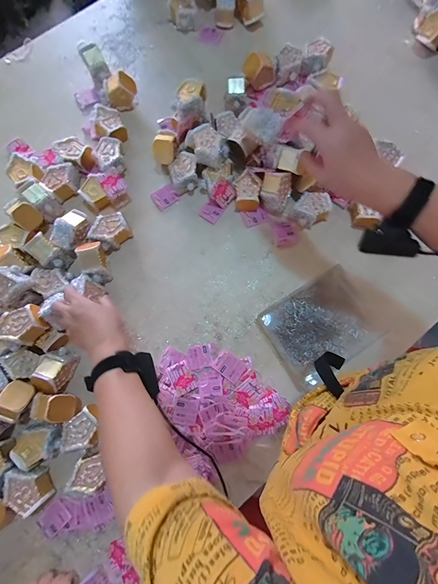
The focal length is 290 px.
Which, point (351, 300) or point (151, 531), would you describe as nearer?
point (151, 531)

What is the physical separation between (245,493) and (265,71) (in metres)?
0.914

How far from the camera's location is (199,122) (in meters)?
0.665

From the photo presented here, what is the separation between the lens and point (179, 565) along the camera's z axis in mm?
195

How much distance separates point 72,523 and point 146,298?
43.9 centimetres

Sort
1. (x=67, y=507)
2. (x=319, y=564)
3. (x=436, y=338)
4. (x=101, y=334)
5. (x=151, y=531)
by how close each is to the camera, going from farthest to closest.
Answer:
1. (x=436, y=338)
2. (x=67, y=507)
3. (x=101, y=334)
4. (x=151, y=531)
5. (x=319, y=564)

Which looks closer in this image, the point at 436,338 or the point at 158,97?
the point at 158,97

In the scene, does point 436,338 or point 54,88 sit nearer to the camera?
point 54,88

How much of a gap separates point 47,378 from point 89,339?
0.542 ft

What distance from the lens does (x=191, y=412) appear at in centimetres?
55.3

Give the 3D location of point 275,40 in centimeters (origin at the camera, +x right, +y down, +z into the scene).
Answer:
(15.3, -67.9, 76.9)

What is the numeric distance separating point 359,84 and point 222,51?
38.3 cm

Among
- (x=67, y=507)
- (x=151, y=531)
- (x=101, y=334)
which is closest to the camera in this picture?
(x=151, y=531)

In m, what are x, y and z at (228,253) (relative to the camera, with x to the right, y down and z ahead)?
(0.022, -0.086, 0.645)

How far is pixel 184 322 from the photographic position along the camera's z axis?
0.611 metres

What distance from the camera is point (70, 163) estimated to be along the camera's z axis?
0.640 metres

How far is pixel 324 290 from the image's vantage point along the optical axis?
62.0 centimetres

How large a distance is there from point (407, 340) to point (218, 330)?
1.254 ft

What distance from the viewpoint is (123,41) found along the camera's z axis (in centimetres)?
75.7

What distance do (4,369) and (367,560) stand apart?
2.044 feet

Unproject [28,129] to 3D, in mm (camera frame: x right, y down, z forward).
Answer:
(-490, -420, 735)

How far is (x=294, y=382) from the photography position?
0.576 m

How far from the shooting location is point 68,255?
62.1cm
